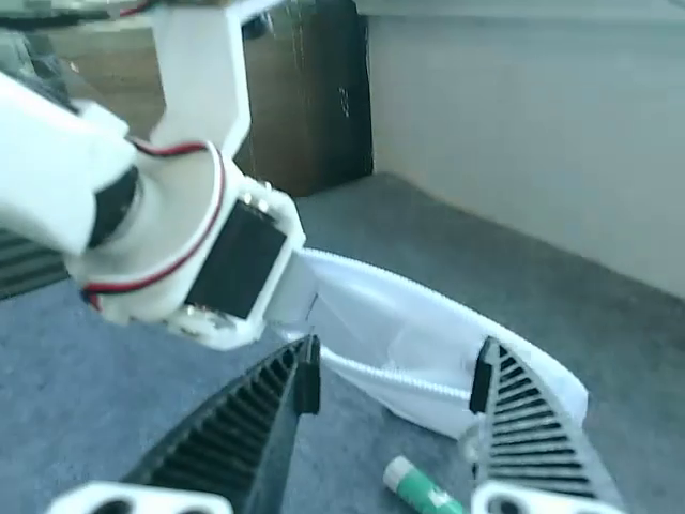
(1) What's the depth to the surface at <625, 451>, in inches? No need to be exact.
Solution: 12 inches
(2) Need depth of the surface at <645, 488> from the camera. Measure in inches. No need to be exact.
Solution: 11 inches
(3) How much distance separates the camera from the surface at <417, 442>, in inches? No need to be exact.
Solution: 13 inches
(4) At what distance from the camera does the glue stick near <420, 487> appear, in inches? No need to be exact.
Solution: 11 inches
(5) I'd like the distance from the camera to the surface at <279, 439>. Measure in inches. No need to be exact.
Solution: 4 inches
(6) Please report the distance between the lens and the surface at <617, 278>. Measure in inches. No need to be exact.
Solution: 18 inches
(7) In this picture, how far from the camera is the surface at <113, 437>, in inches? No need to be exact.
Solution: 14 inches
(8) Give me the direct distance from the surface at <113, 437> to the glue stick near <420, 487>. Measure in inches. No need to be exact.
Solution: 9 inches
